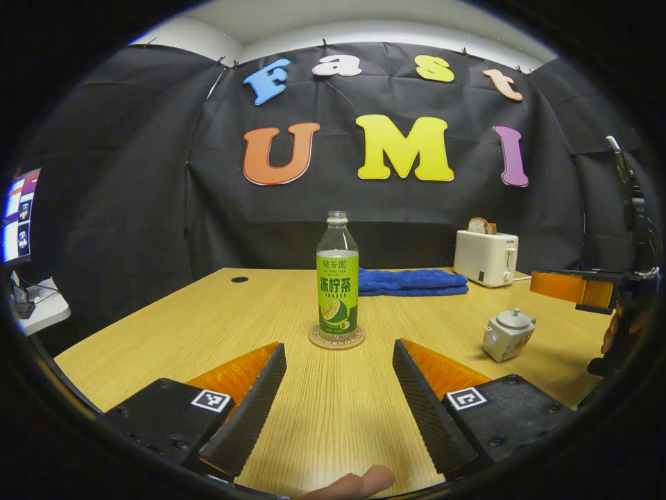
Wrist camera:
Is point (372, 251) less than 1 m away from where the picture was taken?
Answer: Yes
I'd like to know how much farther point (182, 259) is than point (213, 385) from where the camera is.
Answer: Roughly 0.637 m.
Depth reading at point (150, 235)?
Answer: About 0.595 m.
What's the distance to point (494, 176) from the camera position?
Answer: That's 0.619 m.
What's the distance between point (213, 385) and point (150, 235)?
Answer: Around 0.797 m.
